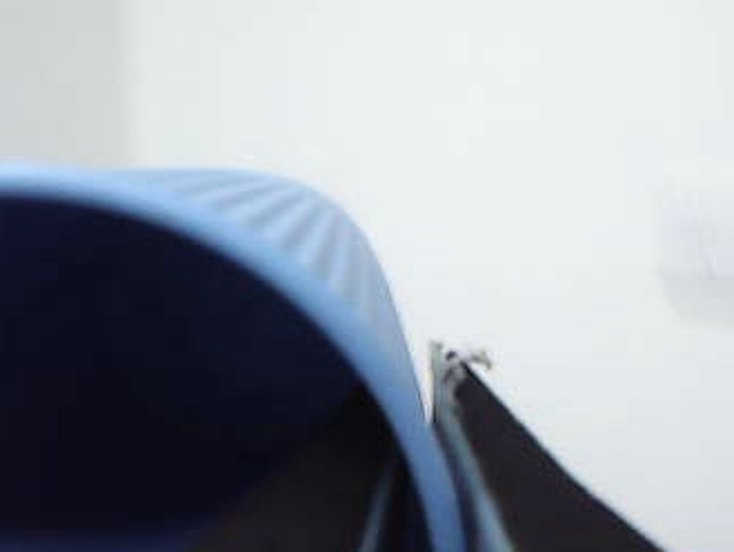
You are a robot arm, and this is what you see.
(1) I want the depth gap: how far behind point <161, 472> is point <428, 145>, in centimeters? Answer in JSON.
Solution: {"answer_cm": 78.3}
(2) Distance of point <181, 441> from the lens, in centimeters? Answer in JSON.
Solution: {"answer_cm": 19.8}
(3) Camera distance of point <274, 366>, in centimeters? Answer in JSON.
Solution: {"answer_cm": 20.2}
